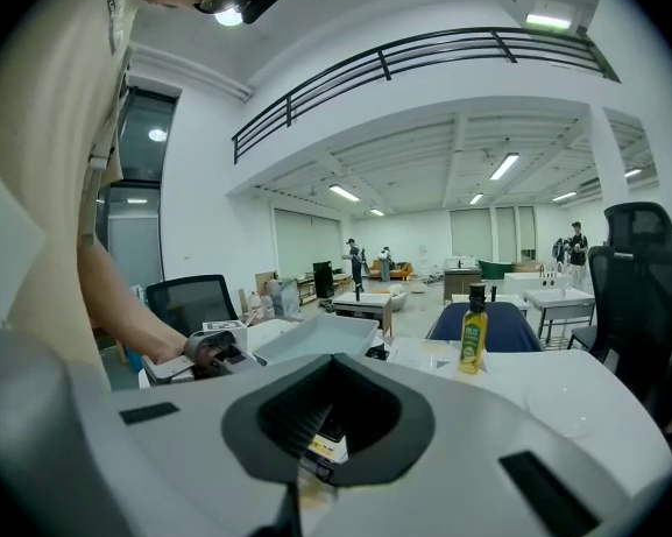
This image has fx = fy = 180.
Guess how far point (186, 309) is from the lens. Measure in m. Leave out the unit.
0.83
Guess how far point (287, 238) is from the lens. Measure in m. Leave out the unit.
4.42
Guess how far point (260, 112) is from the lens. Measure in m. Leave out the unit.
2.53
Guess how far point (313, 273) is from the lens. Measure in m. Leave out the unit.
5.06
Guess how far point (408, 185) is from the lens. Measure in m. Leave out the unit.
3.74
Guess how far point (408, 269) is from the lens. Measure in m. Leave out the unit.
5.30
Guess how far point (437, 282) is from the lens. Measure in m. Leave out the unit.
4.85
